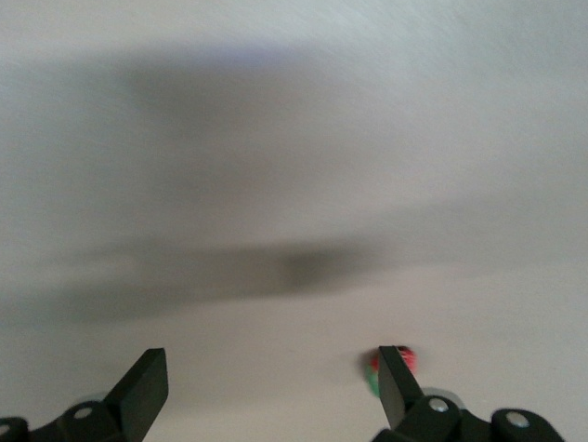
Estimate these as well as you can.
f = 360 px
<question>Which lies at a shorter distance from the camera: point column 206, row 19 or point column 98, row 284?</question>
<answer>point column 206, row 19</answer>
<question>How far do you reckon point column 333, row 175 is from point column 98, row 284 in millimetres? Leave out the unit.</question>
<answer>153</answer>
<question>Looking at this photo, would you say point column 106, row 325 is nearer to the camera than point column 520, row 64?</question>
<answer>nope</answer>
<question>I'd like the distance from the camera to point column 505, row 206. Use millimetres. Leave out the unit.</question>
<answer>205</answer>
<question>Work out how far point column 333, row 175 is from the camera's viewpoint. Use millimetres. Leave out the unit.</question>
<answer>192</answer>
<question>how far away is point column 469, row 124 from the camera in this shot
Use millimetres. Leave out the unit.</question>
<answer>184</answer>
